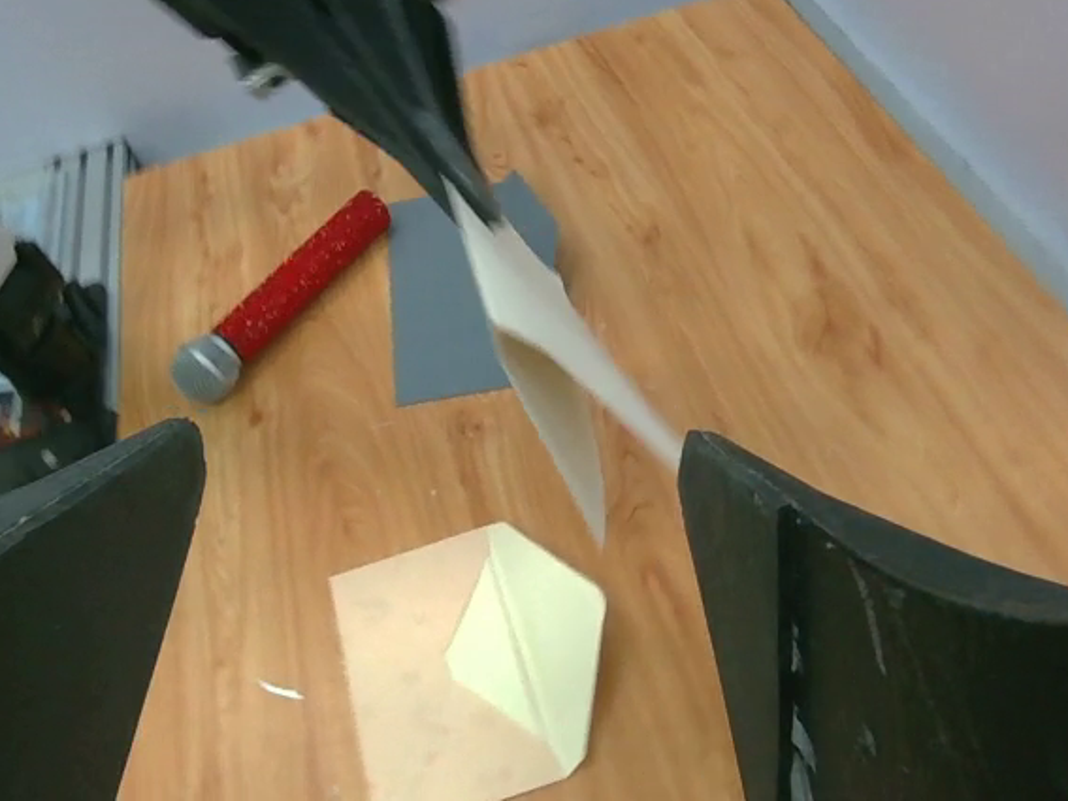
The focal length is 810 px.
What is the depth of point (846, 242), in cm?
63.8
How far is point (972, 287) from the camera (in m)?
0.59
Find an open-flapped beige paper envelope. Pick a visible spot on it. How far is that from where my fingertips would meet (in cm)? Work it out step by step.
Where the fingertips would meet: pixel (437, 442), depth: about 14.9 cm
Open-flapped beige paper envelope: pixel (469, 617), depth: about 51.7 cm
Forward = object depth - fingertip depth = 51.7 - 14.9 = 36.8 cm
Right of the fingertips: about 0.6 cm
Down from the fingertips: about 15.7 cm
Distance = sqrt(forward^2 + right^2 + down^2) = sqrt(36.8^2 + 0.6^2 + 15.7^2) = 40.0 cm
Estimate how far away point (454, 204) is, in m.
0.24
